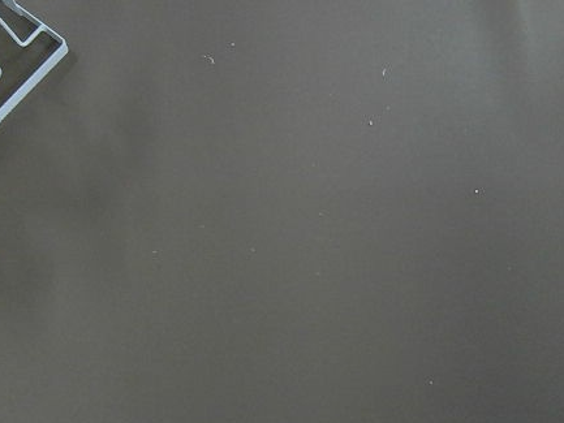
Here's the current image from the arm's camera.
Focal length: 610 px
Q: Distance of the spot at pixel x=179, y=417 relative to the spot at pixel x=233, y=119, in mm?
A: 262 mm.
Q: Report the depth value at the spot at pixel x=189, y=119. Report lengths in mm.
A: 549 mm.
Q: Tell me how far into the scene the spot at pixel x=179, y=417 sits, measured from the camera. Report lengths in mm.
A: 488 mm.
